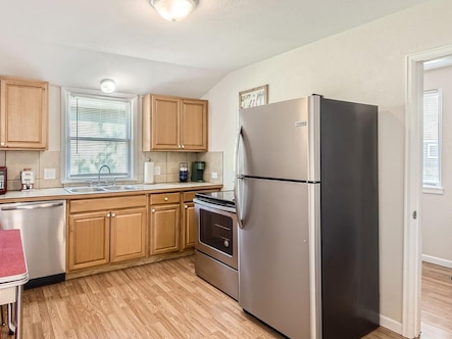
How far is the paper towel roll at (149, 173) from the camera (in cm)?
418.8
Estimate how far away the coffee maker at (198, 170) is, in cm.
453.1
